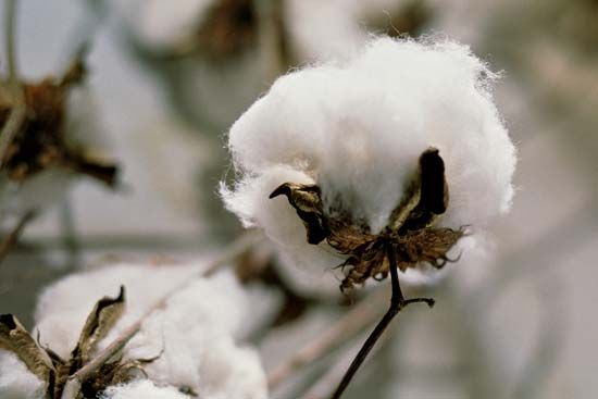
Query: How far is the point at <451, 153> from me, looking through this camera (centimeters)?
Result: 30.0
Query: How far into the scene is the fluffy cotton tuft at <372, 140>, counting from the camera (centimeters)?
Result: 28.9
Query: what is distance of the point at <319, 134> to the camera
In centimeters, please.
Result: 29.5
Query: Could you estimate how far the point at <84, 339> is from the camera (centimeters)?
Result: 32.4
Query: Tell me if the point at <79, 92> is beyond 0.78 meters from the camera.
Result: no
